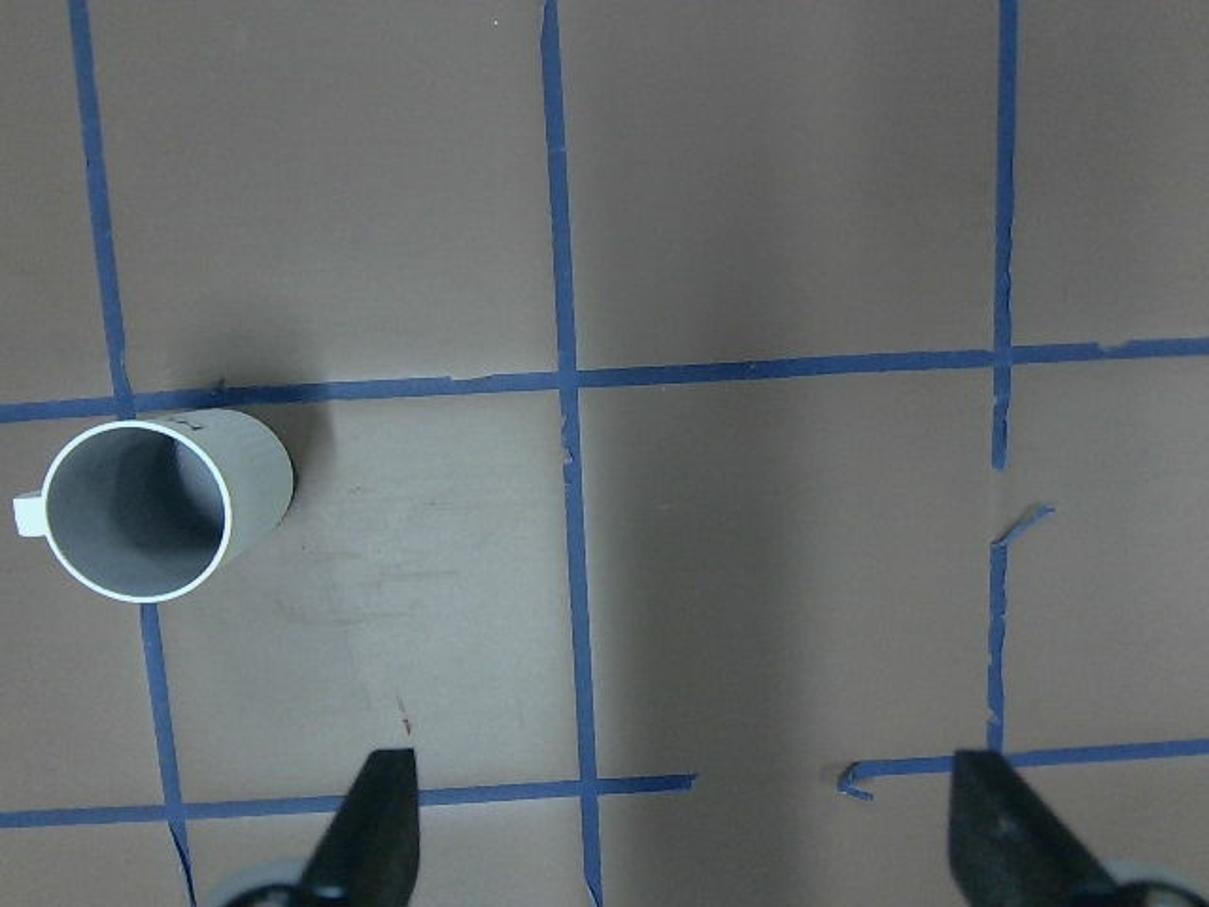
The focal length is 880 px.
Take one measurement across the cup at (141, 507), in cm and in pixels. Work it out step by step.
Actual span ≈ 11.3 cm
Endpoints: (65, 565), (258, 419)
Span in pixels = √((258 - 65)² + (565 - 419)²) = 242 px
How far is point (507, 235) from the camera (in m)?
0.465
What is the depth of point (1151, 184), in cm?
47.0
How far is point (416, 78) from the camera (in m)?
0.452
